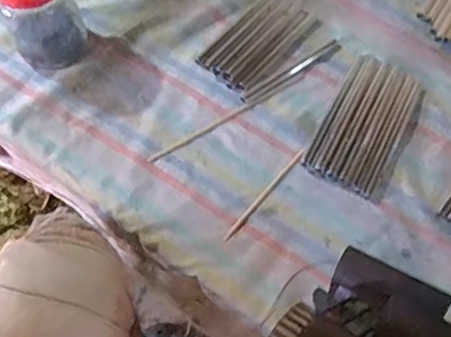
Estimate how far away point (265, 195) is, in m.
0.478
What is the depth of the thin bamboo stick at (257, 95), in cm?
51.1
